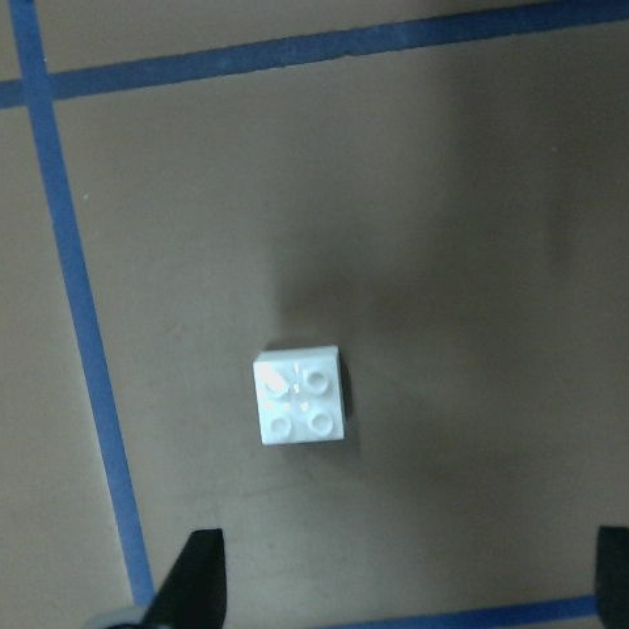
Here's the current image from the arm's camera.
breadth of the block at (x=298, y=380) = 32 mm
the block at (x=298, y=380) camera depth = 226 mm
